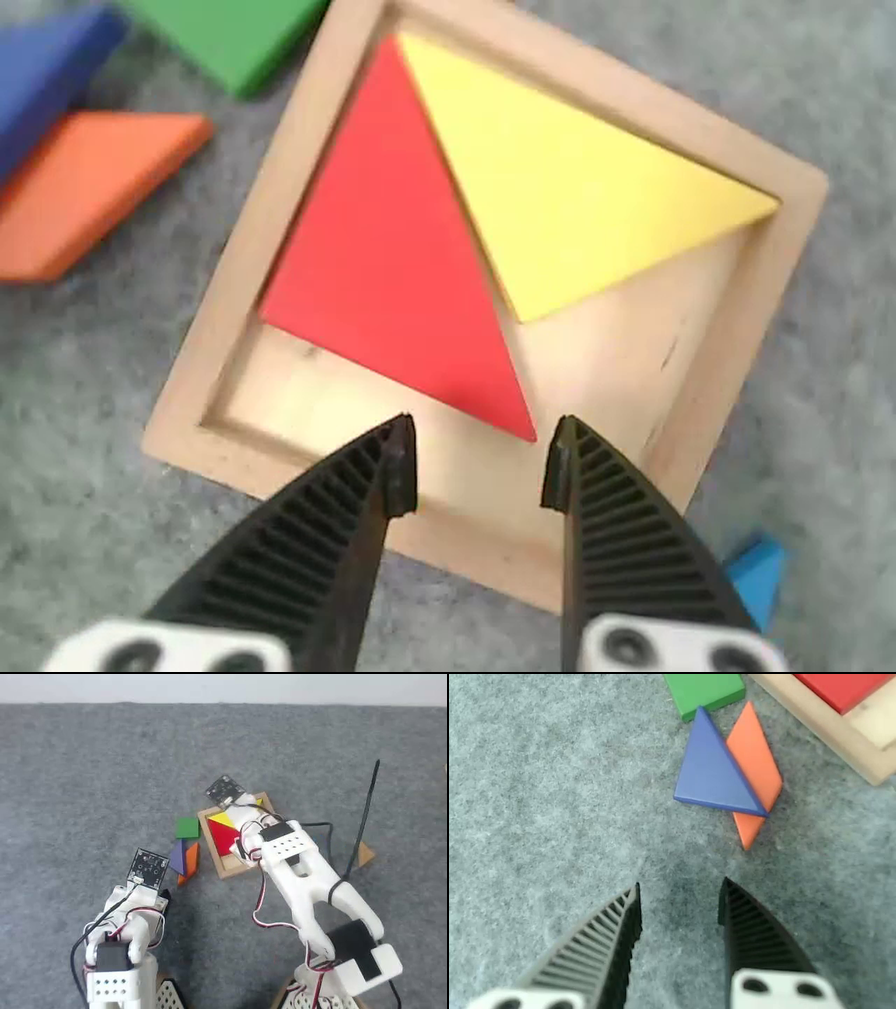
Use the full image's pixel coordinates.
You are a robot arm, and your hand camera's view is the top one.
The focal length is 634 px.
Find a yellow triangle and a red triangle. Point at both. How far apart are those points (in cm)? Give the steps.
Yellow triangle: at (562, 181), depth ≈ 15.3 cm
Red triangle: at (392, 252), depth ≈ 14.8 cm
Offset across the image ≈ 4.4 cm
Depth offset = 15.3 − 14.8 = 0.5 cm
Total distance = √(offset across the image² + depth offset²) = √(4.4² + 0.5²) = 4.4 cm
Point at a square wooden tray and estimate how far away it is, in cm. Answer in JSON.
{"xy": [196, 398], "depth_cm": 14.4}
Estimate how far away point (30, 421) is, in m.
0.14
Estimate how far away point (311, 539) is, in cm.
9.2
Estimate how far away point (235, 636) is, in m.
0.07
